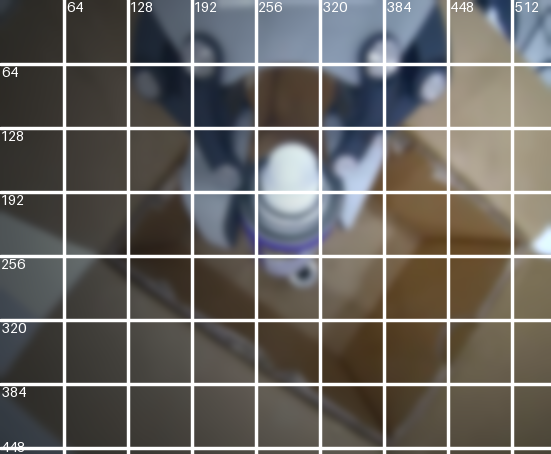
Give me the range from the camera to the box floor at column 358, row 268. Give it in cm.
36.2 centimetres
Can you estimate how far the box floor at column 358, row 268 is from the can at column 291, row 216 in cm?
29.5 centimetres
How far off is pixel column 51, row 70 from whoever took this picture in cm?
15.4 centimetres
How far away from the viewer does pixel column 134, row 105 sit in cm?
17.7 centimetres
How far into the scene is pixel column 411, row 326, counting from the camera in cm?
28.0 centimetres
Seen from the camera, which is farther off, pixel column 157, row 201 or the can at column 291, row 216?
Pixel column 157, row 201
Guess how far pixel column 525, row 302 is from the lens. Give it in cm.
20.2 centimetres
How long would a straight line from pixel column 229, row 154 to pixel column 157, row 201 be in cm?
14.3 centimetres
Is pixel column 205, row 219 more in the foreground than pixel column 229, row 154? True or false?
False
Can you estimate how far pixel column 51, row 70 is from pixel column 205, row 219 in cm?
15.8 centimetres
